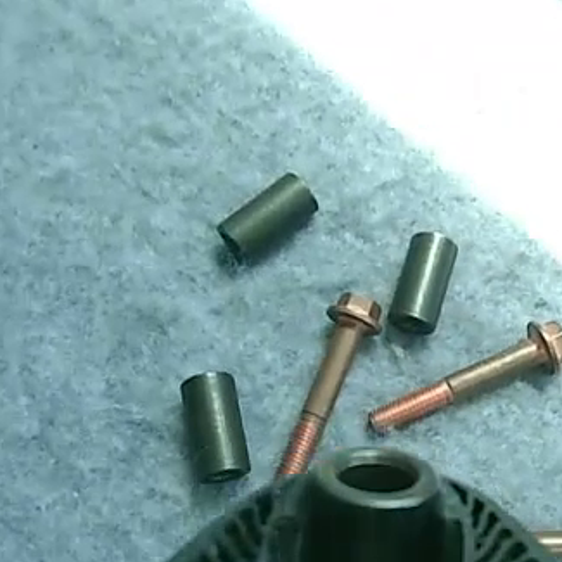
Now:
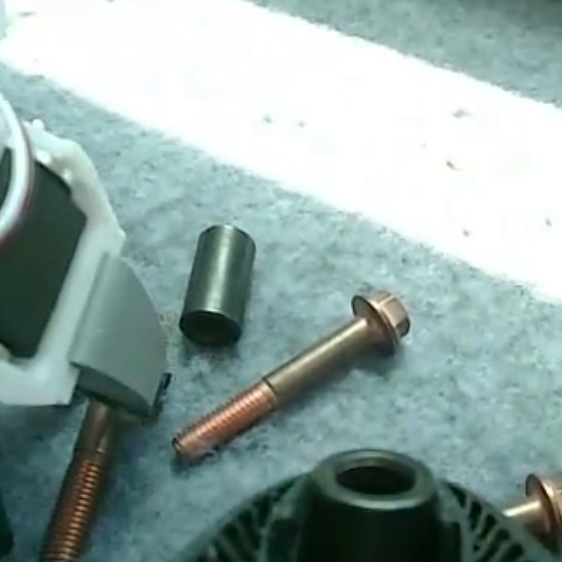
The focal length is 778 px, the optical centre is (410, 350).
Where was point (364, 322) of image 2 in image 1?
[534, 347]
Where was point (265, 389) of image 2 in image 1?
[445, 388]
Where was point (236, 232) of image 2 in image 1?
[443, 241]
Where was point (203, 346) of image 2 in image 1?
[401, 332]
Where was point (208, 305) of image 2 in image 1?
[413, 309]
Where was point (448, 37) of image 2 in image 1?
out of view
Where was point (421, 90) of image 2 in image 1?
out of view
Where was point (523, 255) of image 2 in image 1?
out of view
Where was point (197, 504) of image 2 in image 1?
hidden
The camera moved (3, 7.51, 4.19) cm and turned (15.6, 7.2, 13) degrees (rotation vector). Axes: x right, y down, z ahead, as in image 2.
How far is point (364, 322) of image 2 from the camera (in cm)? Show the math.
Same point in image 1: (534, 347)
Lens distortion: small
Without the rotation = (534, 347) rotated by (-15.6, -7.2, -13) degrees = (458, 543)
Disparity in y = 543 - 322 = 221 px
Pixels from centre = 543 - 350 = 193 px
Depth = (focal length × move down - pixels from centre × move ahead) / disparity = (778 × 7.51 - 193 × 4.19) / 221 = (5842.78 - 808.67) / 221 = 5034.11 / 221 = 22.8 cm
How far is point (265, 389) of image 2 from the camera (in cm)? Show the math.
Same point in image 1: (445, 388)
Lens distortion: small
Without the rotation = (445, 388) rotated by (-15.6, -7.2, -13) degrees = (380, 609)
Disparity in y = 609 - 389 = 220 px
Pixels from centre = 609 - 350 = 259 px
Depth = (focal length × move down - pixels from centre × move ahead) / disparity = (778 × 7.51 - 259 × 4.19) / 220 = (5842.78 - 1085.21) / 220 = 4757.57 / 220 = 21.6 cm
